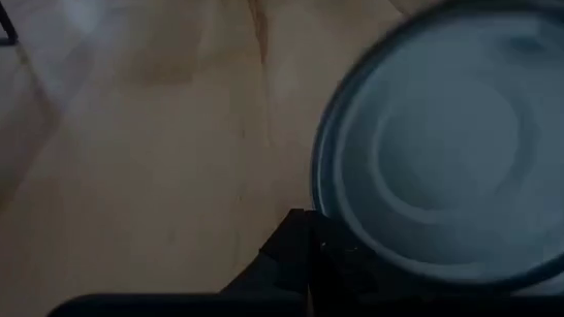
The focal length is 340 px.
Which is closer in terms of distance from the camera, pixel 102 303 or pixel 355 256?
pixel 102 303

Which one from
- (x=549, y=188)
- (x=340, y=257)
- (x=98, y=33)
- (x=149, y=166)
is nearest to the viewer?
(x=340, y=257)

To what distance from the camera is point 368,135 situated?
0.119 meters

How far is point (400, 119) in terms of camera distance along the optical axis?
11.6 cm

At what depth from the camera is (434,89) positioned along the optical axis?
0.112 meters

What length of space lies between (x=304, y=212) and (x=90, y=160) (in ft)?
0.369

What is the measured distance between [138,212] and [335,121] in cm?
8.6

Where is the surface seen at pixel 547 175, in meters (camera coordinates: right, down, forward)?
(0.079, 0.005, 0.099)

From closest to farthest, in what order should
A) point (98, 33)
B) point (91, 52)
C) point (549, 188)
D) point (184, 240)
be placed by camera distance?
point (549, 188) < point (184, 240) < point (91, 52) < point (98, 33)

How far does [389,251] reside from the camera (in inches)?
4.23

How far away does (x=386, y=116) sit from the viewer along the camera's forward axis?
117 millimetres

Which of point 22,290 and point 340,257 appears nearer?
point 340,257

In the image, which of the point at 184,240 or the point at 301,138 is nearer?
the point at 184,240

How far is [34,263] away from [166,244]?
4.6cm

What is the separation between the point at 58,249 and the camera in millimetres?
121

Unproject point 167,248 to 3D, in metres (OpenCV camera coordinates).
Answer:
(-0.042, 0.033, 0.121)

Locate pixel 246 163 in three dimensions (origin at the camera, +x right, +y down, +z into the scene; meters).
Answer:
(-0.016, 0.002, 0.156)

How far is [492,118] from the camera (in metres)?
0.106

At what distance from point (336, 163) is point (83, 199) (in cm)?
10.6

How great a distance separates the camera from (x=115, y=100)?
0.643 ft

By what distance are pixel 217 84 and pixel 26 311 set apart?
14.6cm

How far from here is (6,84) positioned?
20.7 centimetres
